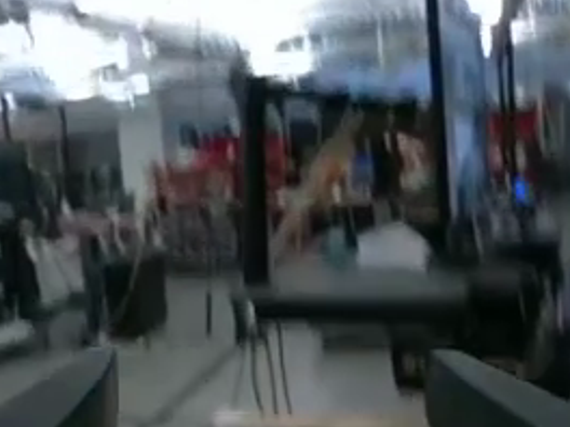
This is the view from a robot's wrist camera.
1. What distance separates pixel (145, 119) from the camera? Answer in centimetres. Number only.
481.7
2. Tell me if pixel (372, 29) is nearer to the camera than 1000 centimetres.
yes
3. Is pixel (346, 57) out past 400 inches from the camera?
no
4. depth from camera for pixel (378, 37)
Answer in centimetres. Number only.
445.2
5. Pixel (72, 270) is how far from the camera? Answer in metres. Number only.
4.340
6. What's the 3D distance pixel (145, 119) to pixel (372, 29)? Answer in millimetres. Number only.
1611
